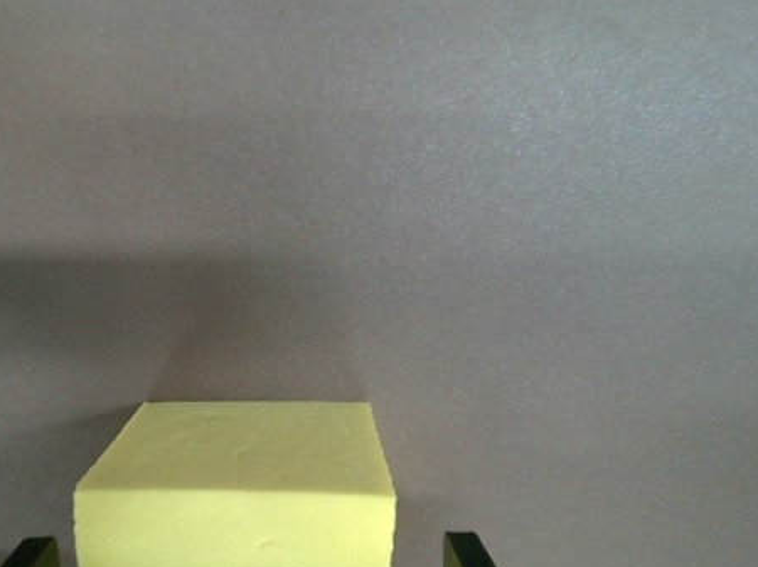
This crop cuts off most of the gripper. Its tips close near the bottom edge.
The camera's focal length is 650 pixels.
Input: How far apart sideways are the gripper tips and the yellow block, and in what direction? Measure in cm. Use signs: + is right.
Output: -0.1
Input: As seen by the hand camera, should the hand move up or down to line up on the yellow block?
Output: up
